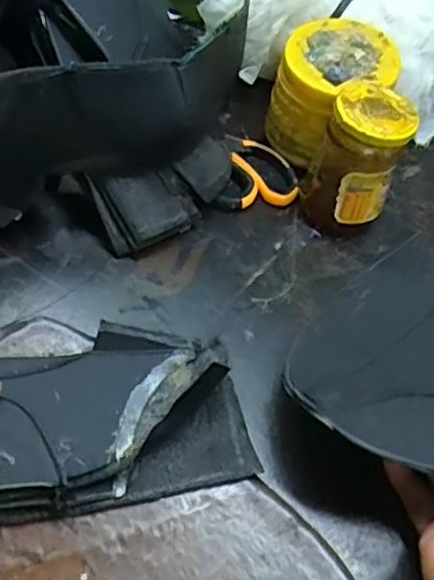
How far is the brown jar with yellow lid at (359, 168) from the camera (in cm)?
48.0
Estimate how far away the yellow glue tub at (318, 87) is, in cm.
54.1
